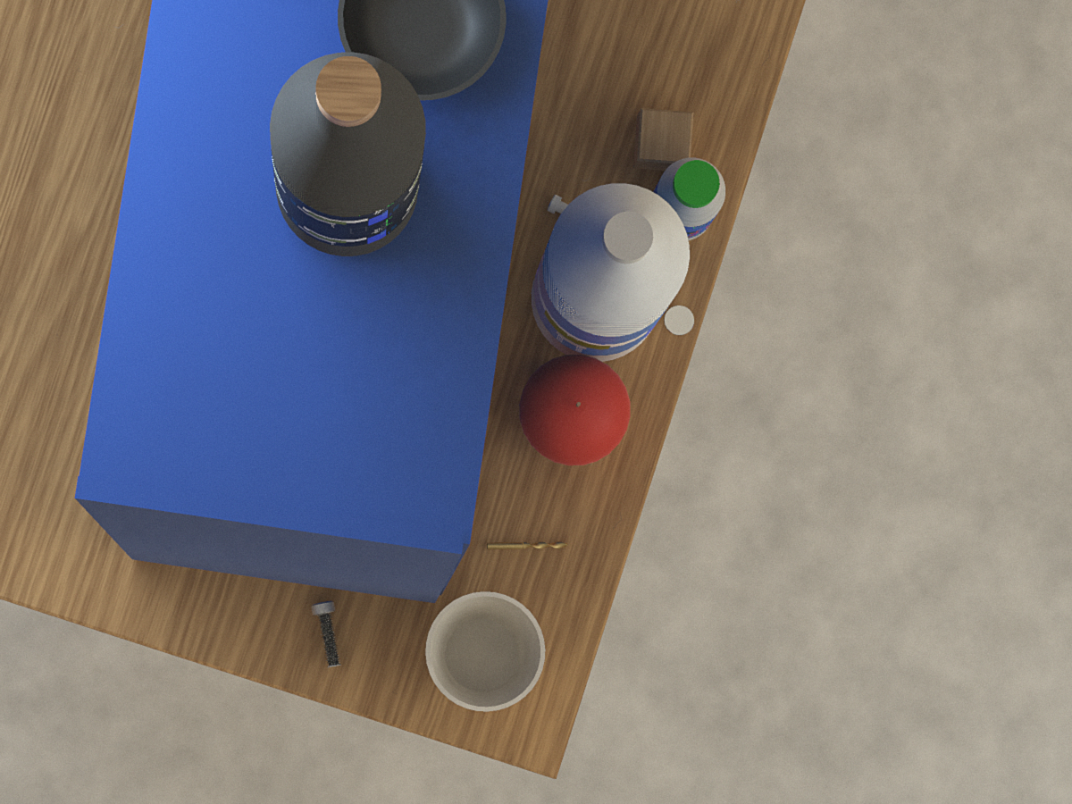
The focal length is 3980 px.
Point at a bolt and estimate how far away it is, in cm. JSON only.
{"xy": [327, 630], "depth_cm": 267.5}
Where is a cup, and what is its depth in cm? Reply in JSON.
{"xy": [485, 651], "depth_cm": 268.6}
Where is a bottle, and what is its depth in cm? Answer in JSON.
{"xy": [347, 153], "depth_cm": 189.2}
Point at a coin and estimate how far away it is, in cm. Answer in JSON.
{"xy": [679, 320], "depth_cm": 271.6}
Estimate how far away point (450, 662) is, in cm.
268.4
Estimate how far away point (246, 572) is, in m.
2.63
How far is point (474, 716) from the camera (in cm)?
268.6
